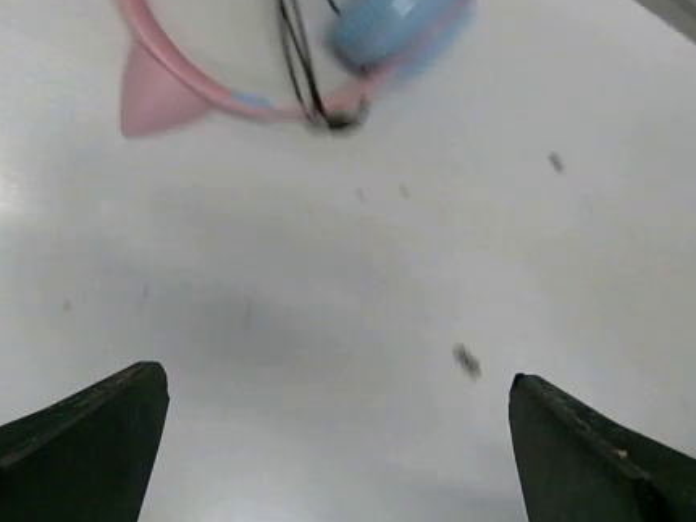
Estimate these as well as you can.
> Depth reading at pixel (464,55)? Report lengths in cm. No need to be exact.
44 cm.
> Could you estimate how far pixel (228,5) is from the camera? Report lengths in cm. No need to be exact.
37 cm.
> If I'm looking through this camera, how far away is pixel (444,322)? Report lengths in cm. No need to be exact.
46 cm.
> Pixel (515,312): less than 100 cm from camera? Answer yes or no.
Yes.
> How far from pixel (515,312) is pixel (464,55)? Report lengths in cm. No need to be exact.
19 cm.
> Estimate the true distance between pixel (92,442) and pixel (228,5). Report lengths in cm. No need to be exact.
32 cm.
